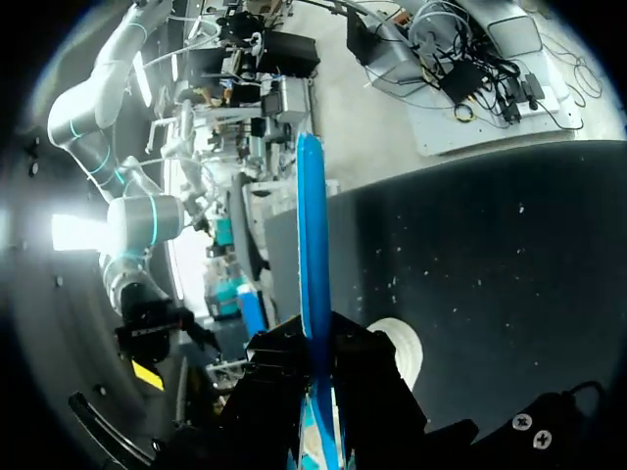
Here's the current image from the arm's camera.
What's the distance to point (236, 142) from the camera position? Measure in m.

3.431

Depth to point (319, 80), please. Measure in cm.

144.1

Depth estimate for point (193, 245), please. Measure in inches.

182.4

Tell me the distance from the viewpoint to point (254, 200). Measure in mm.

1259

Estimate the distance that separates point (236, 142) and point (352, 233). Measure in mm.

4027

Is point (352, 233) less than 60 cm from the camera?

Yes.

